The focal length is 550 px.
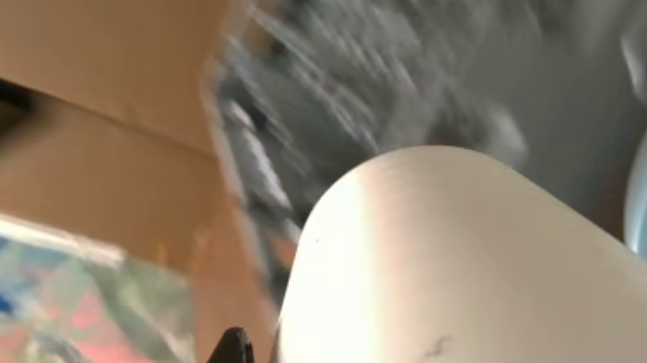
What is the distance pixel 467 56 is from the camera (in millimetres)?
205

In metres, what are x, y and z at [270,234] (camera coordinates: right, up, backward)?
(-0.034, -0.033, -0.342)

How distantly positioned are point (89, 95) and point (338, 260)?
734 millimetres

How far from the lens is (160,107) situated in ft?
2.525

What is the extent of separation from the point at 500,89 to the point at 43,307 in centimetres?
87.0

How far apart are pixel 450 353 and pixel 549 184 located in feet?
0.602

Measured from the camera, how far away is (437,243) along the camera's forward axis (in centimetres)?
8.8

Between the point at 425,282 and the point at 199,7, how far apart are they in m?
0.719

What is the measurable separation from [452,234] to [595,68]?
0.159m

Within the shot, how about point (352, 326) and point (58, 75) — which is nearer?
point (352, 326)

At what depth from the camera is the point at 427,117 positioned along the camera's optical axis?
0.212 meters

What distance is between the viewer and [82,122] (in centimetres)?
75.0

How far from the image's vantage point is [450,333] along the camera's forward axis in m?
0.069

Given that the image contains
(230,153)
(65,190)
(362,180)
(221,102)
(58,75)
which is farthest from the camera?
(65,190)

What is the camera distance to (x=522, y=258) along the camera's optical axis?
0.082 m

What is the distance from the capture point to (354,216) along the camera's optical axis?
0.107m

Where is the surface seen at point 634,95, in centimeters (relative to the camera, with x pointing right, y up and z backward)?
(11.8, 3.3, -22.4)

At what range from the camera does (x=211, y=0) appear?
73.0 cm

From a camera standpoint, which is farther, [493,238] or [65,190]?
[65,190]

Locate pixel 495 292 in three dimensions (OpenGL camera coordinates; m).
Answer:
(0.022, -0.015, -0.075)

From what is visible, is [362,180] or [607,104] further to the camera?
[607,104]

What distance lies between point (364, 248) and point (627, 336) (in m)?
0.040

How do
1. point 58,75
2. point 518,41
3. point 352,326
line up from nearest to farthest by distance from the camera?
point 352,326, point 518,41, point 58,75
